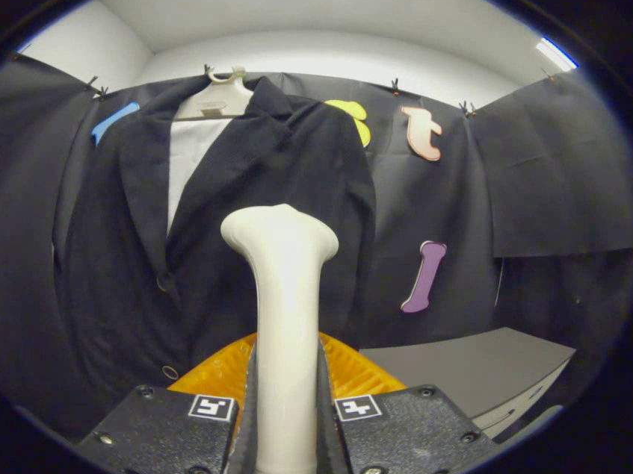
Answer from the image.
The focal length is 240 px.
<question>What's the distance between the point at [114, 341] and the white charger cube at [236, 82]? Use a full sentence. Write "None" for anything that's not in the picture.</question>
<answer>None</answer>
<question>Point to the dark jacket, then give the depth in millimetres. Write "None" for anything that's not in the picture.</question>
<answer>[200, 255], 214 millimeters</answer>
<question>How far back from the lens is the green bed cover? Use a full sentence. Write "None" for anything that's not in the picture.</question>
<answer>None</answer>
